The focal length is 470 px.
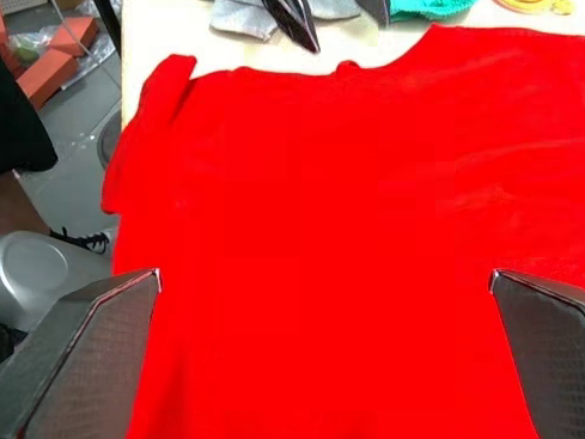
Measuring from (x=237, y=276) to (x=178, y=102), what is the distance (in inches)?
5.47

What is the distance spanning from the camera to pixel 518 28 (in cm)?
34.2

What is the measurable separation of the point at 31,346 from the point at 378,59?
0.328 metres

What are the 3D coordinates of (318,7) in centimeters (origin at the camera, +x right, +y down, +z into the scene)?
(2.1, -16.9, 37.6)

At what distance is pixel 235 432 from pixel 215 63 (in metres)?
0.263

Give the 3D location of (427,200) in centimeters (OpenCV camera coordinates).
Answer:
(7.6, -1.0, 26.2)

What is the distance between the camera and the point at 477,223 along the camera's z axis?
0.818 ft

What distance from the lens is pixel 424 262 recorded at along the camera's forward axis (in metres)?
0.239

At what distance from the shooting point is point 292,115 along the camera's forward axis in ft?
1.006

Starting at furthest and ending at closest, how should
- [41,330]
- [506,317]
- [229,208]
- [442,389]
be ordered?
[229,208]
[442,389]
[506,317]
[41,330]

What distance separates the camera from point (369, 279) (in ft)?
0.777

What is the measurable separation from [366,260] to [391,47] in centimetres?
19.0

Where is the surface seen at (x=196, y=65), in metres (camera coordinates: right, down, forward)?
(-0.072, -0.116, 0.356)

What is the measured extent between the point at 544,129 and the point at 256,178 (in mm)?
178

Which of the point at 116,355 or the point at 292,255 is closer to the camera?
the point at 116,355

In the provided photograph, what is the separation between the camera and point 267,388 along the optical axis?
0.208 m

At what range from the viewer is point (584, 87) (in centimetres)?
30.0

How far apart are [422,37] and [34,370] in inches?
13.65

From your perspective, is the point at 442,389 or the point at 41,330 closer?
the point at 41,330

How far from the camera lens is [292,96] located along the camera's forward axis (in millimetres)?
317

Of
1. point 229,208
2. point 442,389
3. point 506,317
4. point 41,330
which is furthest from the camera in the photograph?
point 229,208

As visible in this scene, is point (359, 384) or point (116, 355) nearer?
point (116, 355)

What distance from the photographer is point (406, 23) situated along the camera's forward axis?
36.7cm
